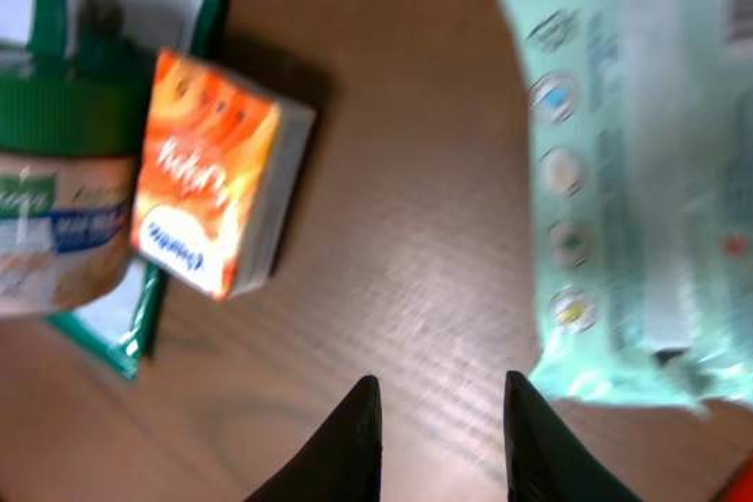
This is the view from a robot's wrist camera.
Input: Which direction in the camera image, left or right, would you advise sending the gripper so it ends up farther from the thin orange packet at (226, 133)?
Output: right
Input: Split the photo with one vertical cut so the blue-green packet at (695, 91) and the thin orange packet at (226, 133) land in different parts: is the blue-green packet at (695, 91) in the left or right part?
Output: right
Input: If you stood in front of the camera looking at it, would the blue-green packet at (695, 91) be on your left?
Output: yes
